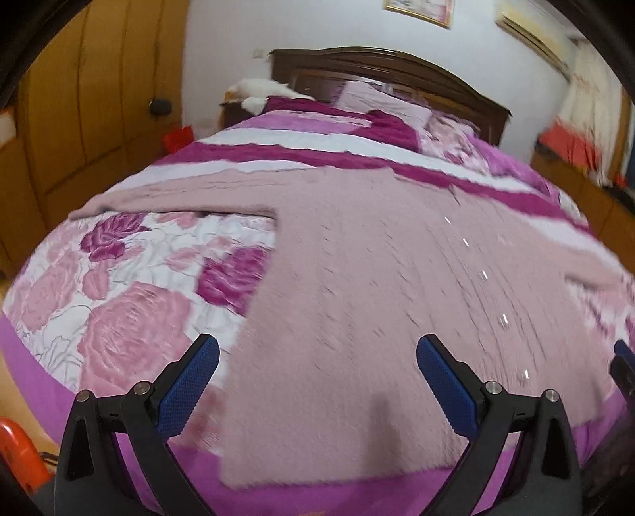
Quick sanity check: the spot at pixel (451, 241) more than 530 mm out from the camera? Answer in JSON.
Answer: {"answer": false}
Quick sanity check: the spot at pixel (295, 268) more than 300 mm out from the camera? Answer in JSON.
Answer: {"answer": false}
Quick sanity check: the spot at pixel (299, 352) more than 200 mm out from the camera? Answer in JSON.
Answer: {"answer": false}
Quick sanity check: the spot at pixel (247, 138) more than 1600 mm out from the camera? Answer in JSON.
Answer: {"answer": false}
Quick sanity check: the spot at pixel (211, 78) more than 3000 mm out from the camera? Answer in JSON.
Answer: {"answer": false}
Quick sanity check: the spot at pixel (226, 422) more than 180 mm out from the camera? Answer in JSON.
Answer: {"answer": false}
